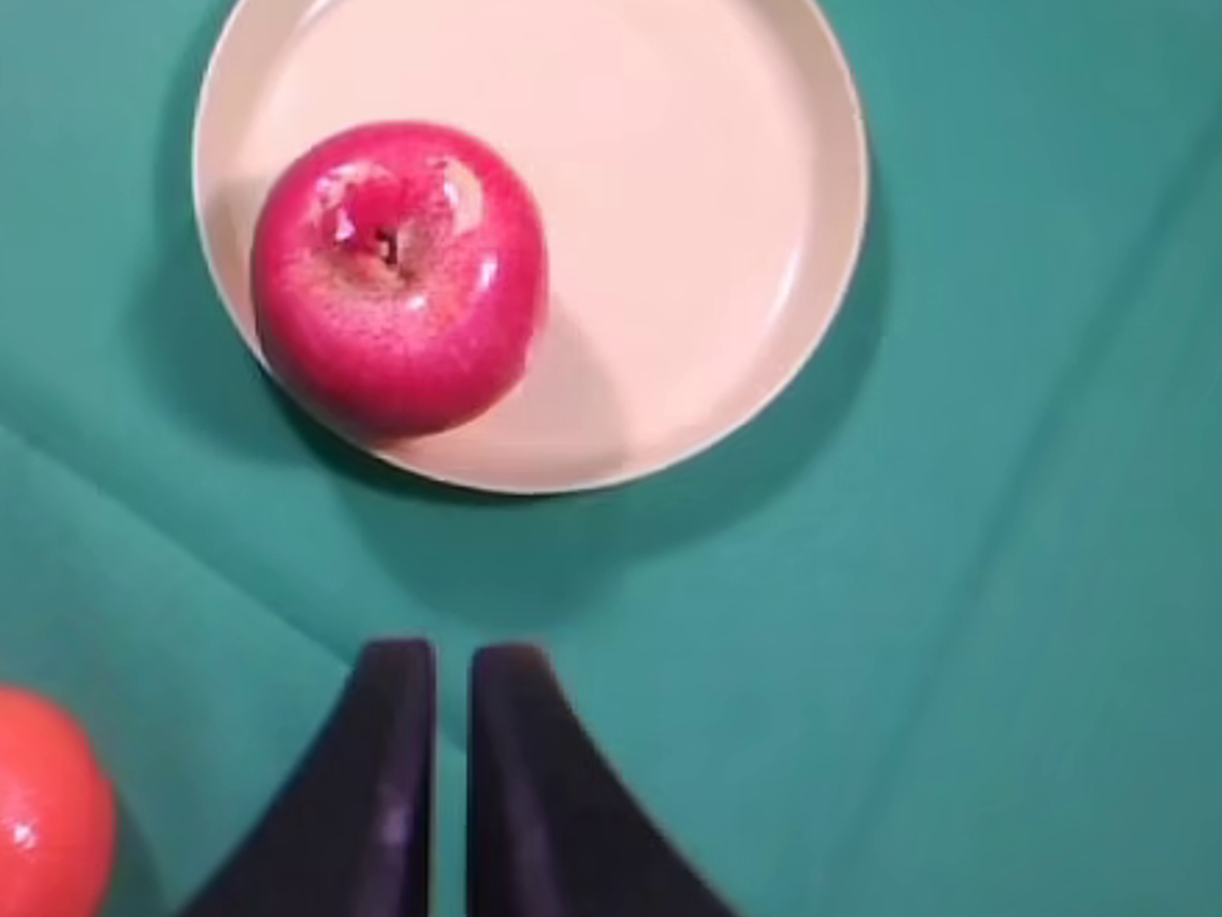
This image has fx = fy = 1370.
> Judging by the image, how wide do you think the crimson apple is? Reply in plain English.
6.9 cm wide.
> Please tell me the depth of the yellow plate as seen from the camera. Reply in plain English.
It's about 39.6 cm away.
